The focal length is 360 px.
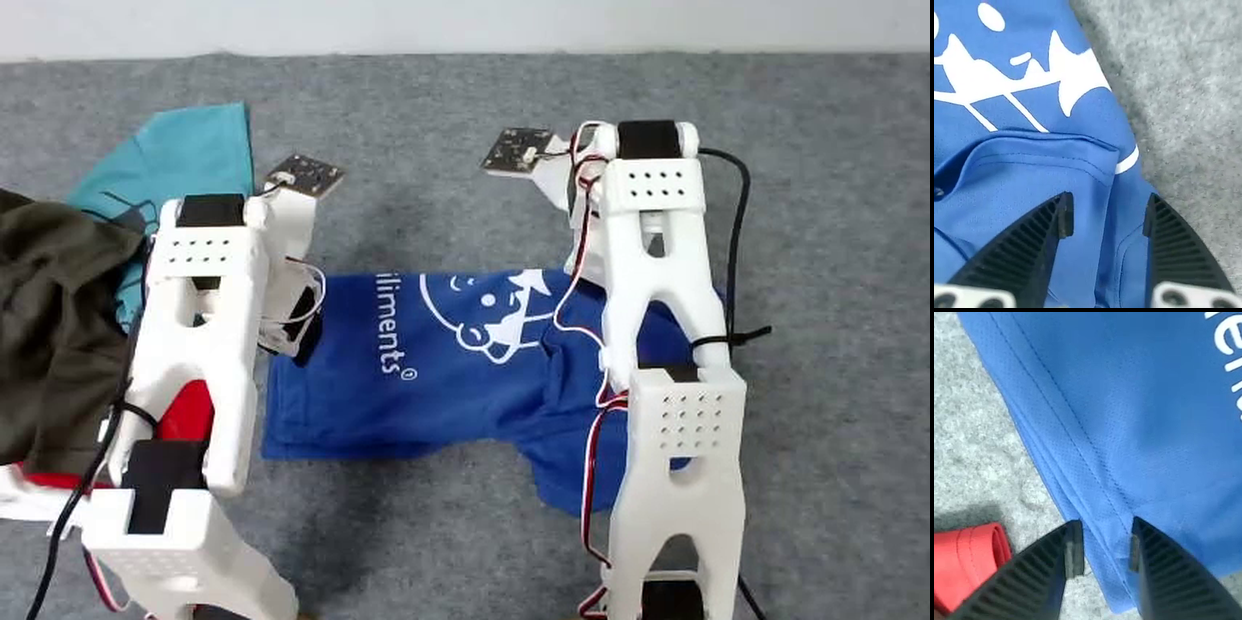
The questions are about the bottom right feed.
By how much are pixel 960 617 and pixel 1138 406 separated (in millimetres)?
93

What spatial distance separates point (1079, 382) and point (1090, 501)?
0.047 m

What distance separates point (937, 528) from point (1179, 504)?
113 mm

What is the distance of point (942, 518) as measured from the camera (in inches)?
6.83

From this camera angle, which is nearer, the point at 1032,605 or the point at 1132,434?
the point at 1032,605

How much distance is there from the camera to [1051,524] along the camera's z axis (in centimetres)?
17.5

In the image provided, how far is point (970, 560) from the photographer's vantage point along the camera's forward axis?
146mm

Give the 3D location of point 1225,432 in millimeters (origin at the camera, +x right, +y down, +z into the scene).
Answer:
(56, -14, 148)

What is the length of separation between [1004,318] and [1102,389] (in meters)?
0.041

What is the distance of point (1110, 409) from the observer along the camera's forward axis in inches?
5.47

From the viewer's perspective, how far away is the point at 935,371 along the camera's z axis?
15.1cm

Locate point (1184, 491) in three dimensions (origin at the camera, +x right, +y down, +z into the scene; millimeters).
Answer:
(41, 11, 153)

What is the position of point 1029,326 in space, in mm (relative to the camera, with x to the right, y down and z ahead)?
(-20, -48, 126)

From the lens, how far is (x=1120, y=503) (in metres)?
0.149

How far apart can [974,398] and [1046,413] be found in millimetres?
39

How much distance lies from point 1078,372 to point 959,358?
2.04 inches

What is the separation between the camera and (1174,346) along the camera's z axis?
0.133 meters

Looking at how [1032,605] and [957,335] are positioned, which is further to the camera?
[957,335]

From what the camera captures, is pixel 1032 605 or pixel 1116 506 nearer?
pixel 1032 605

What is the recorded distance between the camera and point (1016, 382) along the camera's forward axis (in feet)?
0.435

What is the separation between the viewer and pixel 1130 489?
0.489 feet
